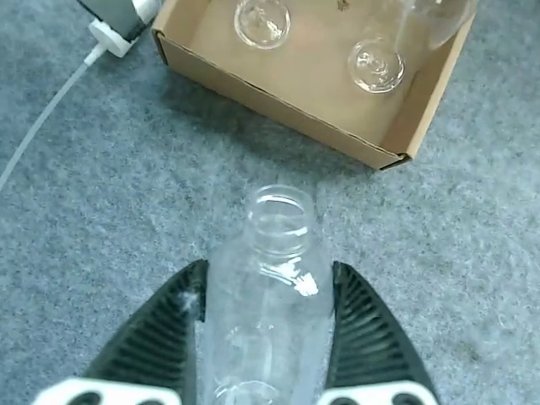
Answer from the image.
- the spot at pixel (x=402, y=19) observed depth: 25.5 cm
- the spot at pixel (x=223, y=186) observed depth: 23.2 cm
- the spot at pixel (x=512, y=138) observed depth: 25.7 cm
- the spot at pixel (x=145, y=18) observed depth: 22.5 cm
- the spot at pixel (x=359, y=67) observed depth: 24.9 cm
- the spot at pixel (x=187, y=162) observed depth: 23.1 cm
